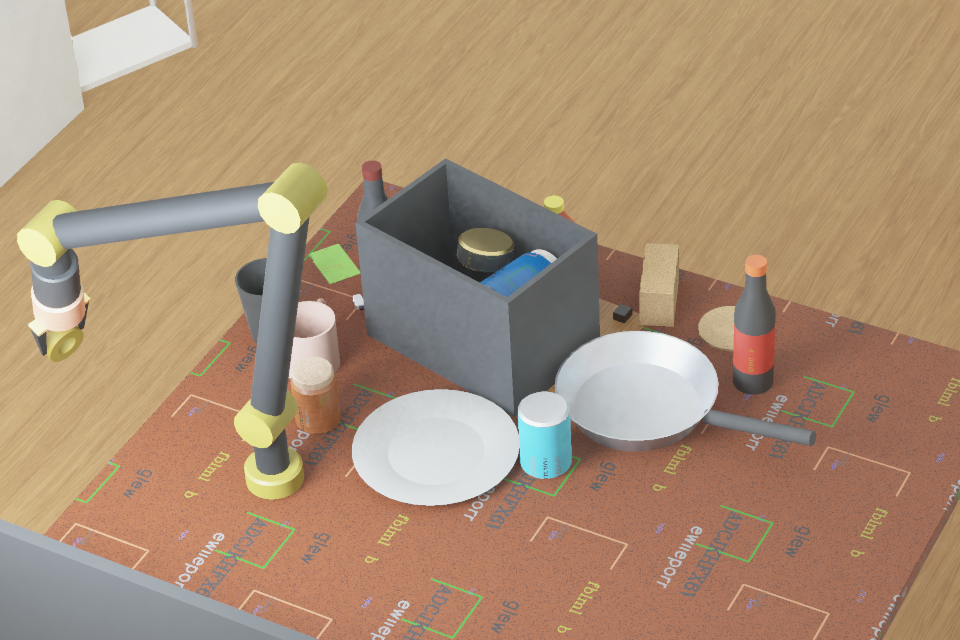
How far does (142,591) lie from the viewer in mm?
3337

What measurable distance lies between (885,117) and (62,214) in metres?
2.40

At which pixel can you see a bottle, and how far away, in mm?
(754, 332), 3707 mm

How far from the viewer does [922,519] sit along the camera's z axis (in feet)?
11.73

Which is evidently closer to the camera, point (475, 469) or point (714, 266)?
point (475, 469)

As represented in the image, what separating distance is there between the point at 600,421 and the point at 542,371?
0.12 metres

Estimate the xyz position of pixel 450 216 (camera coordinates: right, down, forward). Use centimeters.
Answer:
(-4.6, -16.0, 395.4)

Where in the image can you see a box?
(659, 284)

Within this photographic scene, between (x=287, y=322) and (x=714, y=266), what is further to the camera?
(x=714, y=266)

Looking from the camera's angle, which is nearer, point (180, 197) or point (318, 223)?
point (180, 197)

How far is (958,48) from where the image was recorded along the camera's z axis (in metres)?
5.57

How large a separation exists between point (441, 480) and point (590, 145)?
5.978ft

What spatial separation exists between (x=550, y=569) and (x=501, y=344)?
1.166 ft

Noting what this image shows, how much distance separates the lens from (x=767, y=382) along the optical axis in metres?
3.78

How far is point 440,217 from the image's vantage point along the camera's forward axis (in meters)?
3.94

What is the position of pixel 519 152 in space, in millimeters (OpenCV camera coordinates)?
(83, -352, 5366)

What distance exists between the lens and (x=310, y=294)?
13.166ft

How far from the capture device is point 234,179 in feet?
17.53

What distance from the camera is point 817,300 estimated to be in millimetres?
4957
